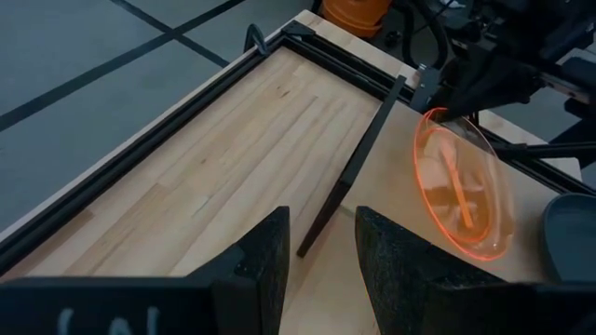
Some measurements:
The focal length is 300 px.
Q1. Say how far pixel 550,151 is from pixel 115,32. In millimetres, please. Tell me briefly.
A1. My estimate is 2206 mm.

Q2. Say the depth of pixel 43,151. In millimetres, please. Tell me briefly.
A2. 1296 mm from the camera.

Q3. As seen in the photo, which lies farther from the camera: pixel 53,171 or pixel 64,268? Tell me briefly.
A3. My answer is pixel 53,171.

Q4. please estimate depth for pixel 184,158
In millimetres, please. Tell me briefly.
A4. Roughly 443 mm.

Q5. how far between pixel 43,151 and pixel 64,268
In millimetres, please. Tell me briefly.
A5. approx 1309 mm

Q6. Given pixel 115,32 and pixel 477,188, return the one farther from the camera. Tell me briefly.
A6. Farther: pixel 115,32

Q7. Using depth, how far is pixel 477,188 from pixel 184,158 (millimetres)? Tell me briefly.
A7. approx 382 mm

